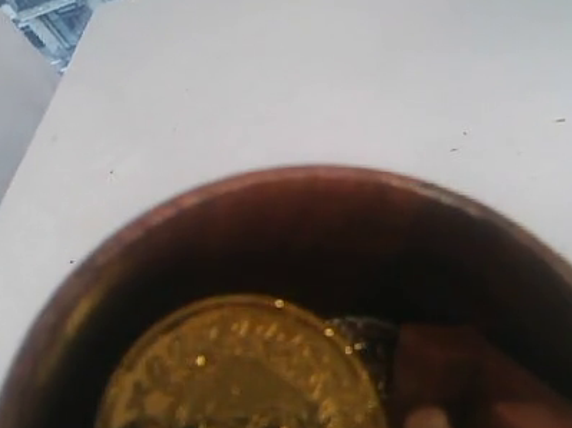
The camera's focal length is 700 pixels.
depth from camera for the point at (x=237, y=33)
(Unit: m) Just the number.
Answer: 0.583
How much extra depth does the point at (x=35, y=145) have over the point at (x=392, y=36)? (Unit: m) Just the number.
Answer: 0.124
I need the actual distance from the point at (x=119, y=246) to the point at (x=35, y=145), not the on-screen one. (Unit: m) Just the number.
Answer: 0.565
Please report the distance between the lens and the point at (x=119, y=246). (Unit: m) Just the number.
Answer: 0.088
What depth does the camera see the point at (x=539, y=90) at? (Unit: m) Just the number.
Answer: 0.400
